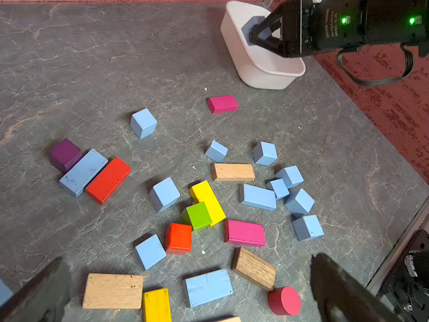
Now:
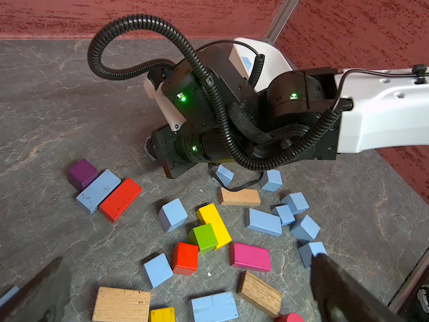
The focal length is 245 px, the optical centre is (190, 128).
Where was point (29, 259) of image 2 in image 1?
[12, 248]
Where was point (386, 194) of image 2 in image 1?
[378, 163]
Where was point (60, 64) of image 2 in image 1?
[35, 32]
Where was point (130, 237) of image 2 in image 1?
[120, 219]
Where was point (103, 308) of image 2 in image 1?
[94, 294]
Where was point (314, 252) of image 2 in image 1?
[309, 226]
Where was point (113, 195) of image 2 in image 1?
[100, 176]
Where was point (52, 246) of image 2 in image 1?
[36, 232]
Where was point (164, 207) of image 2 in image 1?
[155, 186]
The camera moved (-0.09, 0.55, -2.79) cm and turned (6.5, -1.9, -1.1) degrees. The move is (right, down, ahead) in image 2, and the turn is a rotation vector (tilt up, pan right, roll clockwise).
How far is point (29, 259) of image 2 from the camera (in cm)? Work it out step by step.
Match in image 1: (12, 248)
Lens distortion: small, but non-square pixels can throw off triangulation
Depth by eye: about 29.4 cm
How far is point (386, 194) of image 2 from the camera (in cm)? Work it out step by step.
Match in image 1: (378, 163)
Lens distortion: small, but non-square pixels can throw off triangulation
Depth by eye: about 58.9 cm
